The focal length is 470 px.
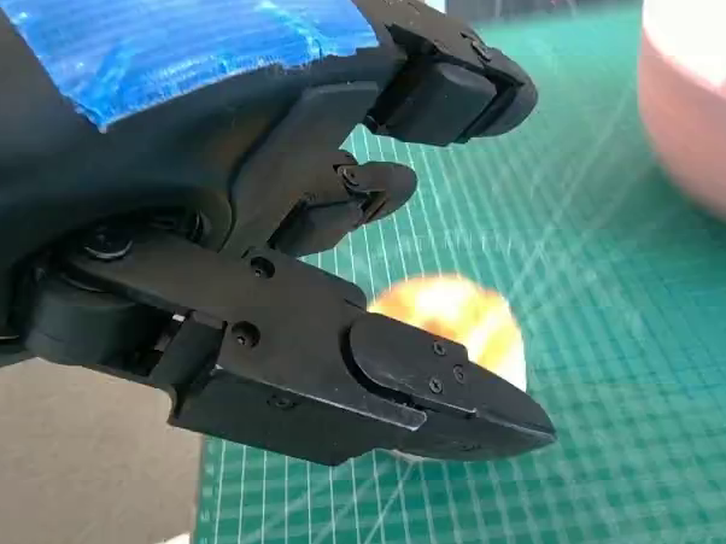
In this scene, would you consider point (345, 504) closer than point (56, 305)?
No

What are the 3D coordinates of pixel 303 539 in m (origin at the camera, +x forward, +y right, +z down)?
(0.183, -0.023, 0.104)

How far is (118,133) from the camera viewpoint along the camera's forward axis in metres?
0.052

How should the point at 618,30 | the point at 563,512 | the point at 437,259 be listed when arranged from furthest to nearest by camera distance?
the point at 618,30
the point at 437,259
the point at 563,512

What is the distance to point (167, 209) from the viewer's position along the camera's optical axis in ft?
0.215

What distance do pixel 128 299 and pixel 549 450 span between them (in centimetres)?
18.4

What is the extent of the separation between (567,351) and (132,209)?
207 mm

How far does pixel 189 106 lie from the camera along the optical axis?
0.055 meters

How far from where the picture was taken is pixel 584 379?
0.690 feet

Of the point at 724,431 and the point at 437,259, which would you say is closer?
the point at 724,431

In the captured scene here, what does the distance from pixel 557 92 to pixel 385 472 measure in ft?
0.983

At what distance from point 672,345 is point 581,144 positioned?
15.2 centimetres

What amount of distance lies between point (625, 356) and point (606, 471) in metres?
0.055

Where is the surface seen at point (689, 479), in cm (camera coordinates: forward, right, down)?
(18.0, 12.6, 8.0)

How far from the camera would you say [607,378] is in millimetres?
209

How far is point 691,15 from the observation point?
0.884 feet

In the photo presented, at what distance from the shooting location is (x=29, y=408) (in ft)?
0.767

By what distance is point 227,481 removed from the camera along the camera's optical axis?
7.88 inches

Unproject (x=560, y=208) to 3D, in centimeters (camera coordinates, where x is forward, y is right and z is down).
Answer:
(27.7, 11.6, -3.8)

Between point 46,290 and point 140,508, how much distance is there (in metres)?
0.180

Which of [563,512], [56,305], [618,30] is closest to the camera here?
[56,305]

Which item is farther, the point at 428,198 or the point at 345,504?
the point at 428,198

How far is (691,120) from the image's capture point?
0.209 m
